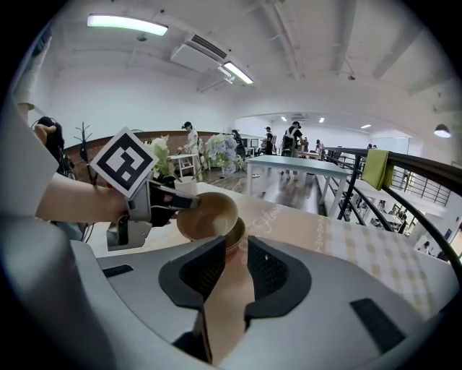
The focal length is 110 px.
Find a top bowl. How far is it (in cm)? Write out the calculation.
Location: (203, 214)
Endpoints: (176, 220), (238, 210)
Size in the image = sqrt((238 - 176)**2 + (220 - 210)**2) = 63 px
Real size ~ 12.3 cm
Distance from the camera = focal length * real size / size in the image = 110 * 12.3 / 63 = 21.5 cm
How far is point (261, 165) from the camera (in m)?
1.317
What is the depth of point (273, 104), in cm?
314.0
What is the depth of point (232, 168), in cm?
33.5
